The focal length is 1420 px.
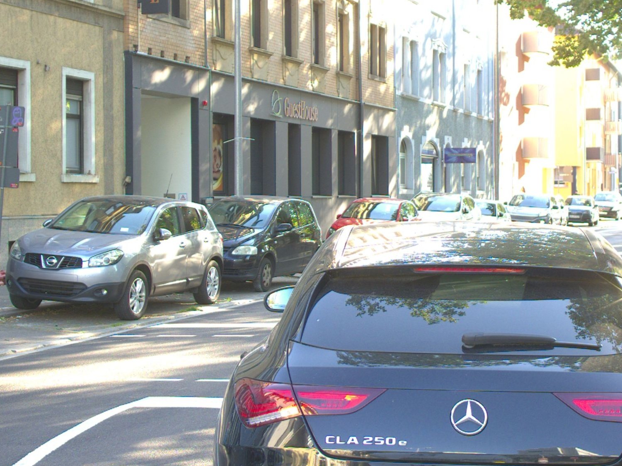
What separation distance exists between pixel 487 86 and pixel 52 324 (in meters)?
46.8

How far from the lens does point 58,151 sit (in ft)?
84.5

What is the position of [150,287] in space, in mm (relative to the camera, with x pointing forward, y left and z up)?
(18763, 2125, -722)

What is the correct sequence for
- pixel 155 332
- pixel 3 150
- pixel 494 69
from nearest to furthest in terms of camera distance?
pixel 155 332 < pixel 3 150 < pixel 494 69

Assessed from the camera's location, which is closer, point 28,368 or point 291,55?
point 28,368

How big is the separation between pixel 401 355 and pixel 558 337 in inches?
19.9

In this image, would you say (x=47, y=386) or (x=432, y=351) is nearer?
(x=432, y=351)

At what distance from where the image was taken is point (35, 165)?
2507 cm

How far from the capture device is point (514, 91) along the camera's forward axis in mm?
68877

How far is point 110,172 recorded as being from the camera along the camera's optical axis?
2772cm

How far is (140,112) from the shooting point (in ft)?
94.3

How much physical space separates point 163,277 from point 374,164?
26.1m

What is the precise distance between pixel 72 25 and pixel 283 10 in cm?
1167

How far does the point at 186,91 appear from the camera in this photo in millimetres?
30726

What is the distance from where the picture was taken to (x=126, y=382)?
12.4 m

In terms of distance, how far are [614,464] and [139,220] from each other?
58.1 feet

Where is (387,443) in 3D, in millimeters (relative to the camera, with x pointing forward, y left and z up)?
(4350, -233, -638)

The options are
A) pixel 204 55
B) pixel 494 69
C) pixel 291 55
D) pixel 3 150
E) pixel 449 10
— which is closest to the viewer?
pixel 3 150

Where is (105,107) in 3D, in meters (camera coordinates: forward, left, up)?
(27.43, 3.99, 2.42)

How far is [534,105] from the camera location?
7439 centimetres

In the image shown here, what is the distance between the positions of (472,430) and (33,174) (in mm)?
21140

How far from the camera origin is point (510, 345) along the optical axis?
15.0ft

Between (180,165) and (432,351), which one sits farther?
(180,165)
